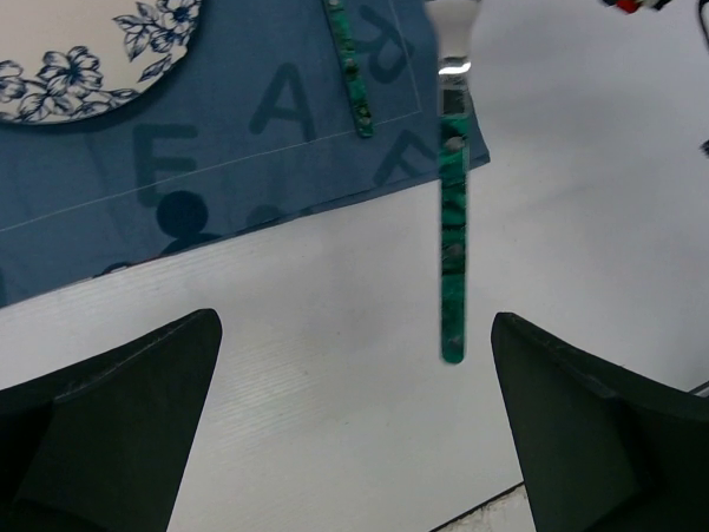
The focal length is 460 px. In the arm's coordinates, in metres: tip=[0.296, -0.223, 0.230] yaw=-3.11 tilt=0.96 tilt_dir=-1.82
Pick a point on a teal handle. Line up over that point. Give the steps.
Teal handle: pixel (355, 89)
Spot straight below the gripper: (262, 296)
Gap right in the picture ~ 0.067 m
Gap up in the picture ~ 0.162 m
Picture right, in the arm's axes = (cos(yaw), sin(yaw)) = (cos(-3.11), sin(-3.11)) = (-1.000, -0.032)
Picture up, in the arm's axes = (-sin(yaw), cos(yaw)) = (0.032, -1.000)
Move = gap right * picture right + gap up * picture up = 0.067 * (-1.000, -0.032) + 0.162 * (0.032, -1.000) = (-0.062, -0.164) m
Target = tip + move = (0.296, -0.223) + (-0.062, -0.164) = (0.234, -0.387) m
Length of the move = sqrt((-0.062)**2 + (-0.164)**2) = 0.175 m
Already lined up (within 0.02 m)? 0.175 >= 0.02, so no
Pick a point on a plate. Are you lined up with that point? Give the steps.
Plate: pixel (87, 43)
Spot straight below the gripper: (262, 296)
Gap right in the picture ~ -0.116 m
Gap up in the picture ~ 0.167 m
Picture right, in the arm's axes = (cos(yaw), sin(yaw)) = (cos(-3.11), sin(-3.11)) = (-1.000, -0.032)
Picture up, in the arm's axes = (-sin(yaw), cos(yaw)) = (0.032, -1.000)
Move = gap right * picture right + gap up * picture up = -0.116 * (-1.000, -0.032) + 0.167 * (0.032, -1.000) = (0.121, -0.163) m
Target = tip + move = (0.296, -0.223) + (0.121, -0.163) = (0.417, -0.386) m
Length of the move = sqrt(0.121**2 + (-0.163)**2) = 0.203 m
Lined up (within 0.02 m)? 0.203 >= 0.02, so no
